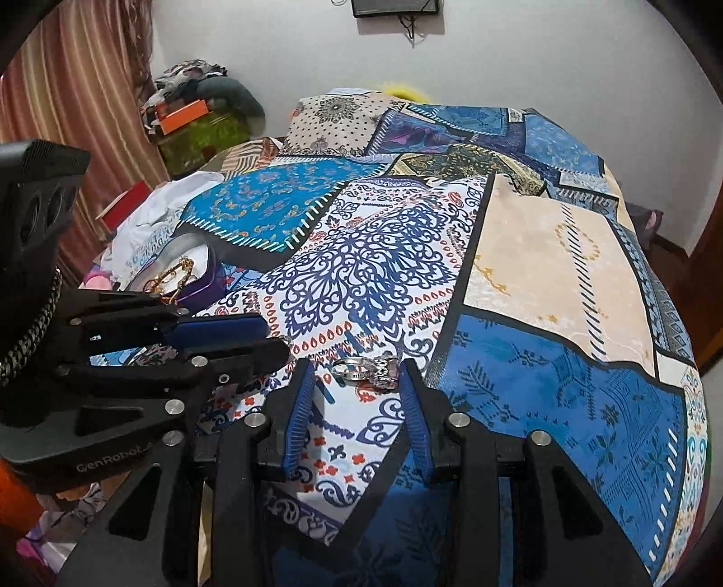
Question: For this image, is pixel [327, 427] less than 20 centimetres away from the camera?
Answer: yes

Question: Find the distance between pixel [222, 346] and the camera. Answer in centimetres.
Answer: 11.6 centimetres

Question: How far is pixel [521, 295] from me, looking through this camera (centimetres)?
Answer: 15.2 centimetres

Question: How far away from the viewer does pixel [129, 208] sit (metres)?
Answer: 0.881 metres

